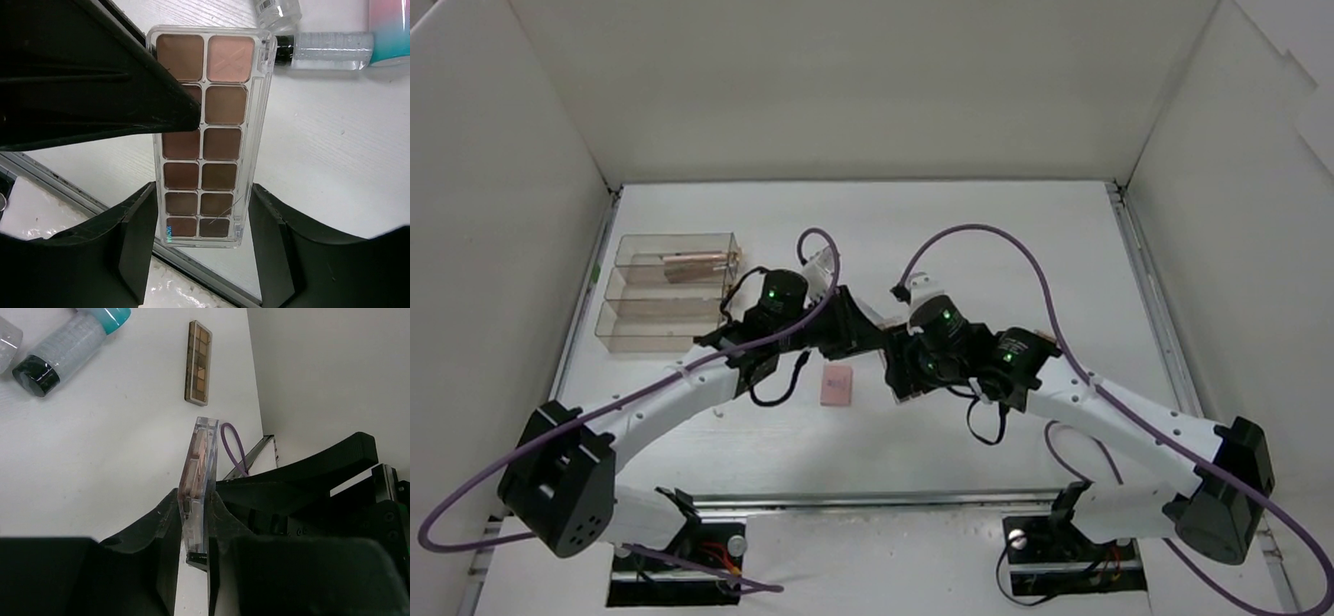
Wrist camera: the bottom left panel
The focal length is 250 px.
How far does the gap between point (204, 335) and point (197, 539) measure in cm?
37.8

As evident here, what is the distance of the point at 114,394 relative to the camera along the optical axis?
0.975 feet

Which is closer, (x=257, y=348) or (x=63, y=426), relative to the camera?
(x=63, y=426)

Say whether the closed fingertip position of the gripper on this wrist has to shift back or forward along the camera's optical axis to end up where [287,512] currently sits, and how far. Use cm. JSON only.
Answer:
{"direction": "forward", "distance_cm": 5.7}

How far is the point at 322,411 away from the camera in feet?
2.15

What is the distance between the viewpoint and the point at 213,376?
46.6cm

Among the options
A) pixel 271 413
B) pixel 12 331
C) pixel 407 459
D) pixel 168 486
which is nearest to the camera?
pixel 12 331

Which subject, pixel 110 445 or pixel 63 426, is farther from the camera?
pixel 110 445

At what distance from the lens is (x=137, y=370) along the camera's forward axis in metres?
0.32

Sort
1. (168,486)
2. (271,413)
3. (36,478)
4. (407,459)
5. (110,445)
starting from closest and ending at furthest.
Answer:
(36,478) < (110,445) < (168,486) < (407,459) < (271,413)

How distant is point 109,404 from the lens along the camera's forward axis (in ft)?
0.96

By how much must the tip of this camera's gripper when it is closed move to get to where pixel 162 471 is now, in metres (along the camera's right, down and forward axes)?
(-0.054, -0.009, 0.223)

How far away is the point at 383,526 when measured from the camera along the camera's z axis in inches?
5.09

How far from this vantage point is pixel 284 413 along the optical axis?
0.71m

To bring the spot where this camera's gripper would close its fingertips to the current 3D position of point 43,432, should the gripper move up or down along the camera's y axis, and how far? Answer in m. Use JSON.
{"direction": "up", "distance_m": 0.049}

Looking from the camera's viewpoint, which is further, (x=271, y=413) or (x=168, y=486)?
(x=271, y=413)

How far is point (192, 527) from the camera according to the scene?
138 millimetres

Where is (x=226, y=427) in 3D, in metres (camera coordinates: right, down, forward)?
(0.048, -0.079, 0.516)

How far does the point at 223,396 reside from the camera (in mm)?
500

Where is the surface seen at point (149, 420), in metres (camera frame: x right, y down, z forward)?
(-0.073, -0.063, 0.344)

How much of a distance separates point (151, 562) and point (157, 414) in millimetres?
313

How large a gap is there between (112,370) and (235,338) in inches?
12.84

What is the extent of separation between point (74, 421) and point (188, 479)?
195mm

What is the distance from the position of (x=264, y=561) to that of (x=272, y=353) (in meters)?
0.71

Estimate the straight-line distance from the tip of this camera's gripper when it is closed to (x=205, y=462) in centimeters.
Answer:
2.9

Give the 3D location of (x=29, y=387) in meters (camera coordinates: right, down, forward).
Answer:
(-0.148, -0.067, 0.211)

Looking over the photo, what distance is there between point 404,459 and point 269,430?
1.123 feet
